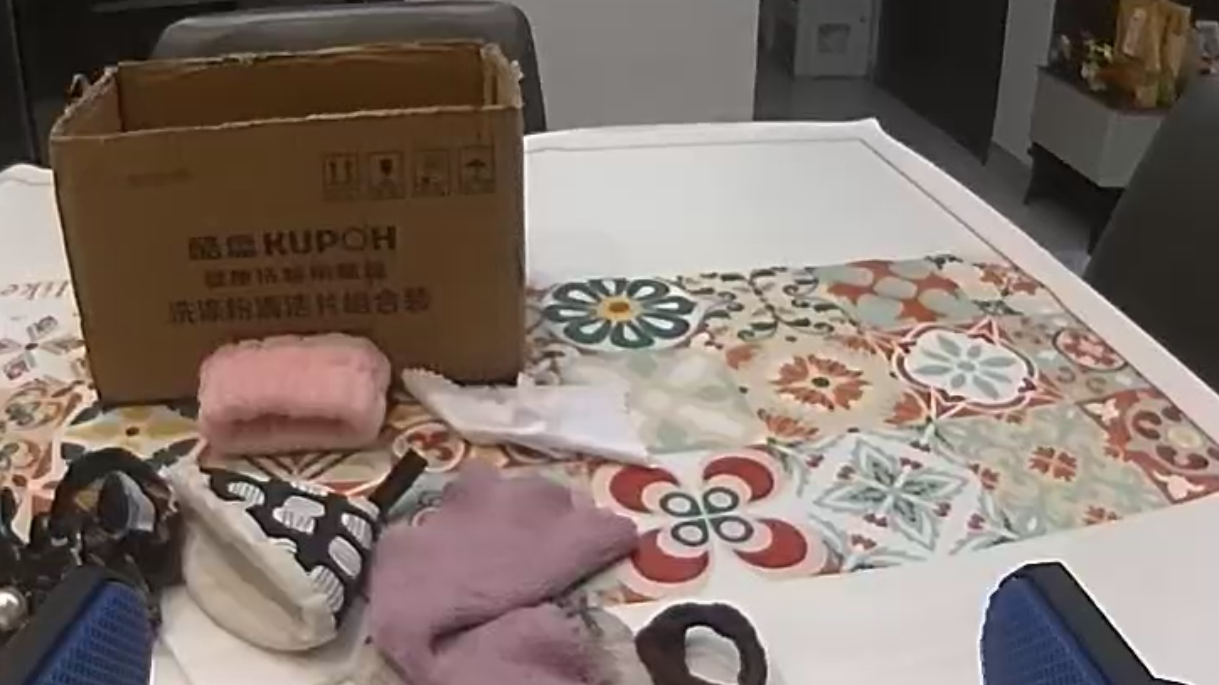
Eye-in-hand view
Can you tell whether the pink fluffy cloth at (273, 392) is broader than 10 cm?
No.
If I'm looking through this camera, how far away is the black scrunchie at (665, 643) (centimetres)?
36.5 cm.
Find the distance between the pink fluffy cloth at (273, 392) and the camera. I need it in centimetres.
47.4 cm.
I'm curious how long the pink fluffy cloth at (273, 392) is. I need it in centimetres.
9.1 cm.
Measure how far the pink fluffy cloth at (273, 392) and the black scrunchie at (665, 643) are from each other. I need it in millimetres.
221 mm.
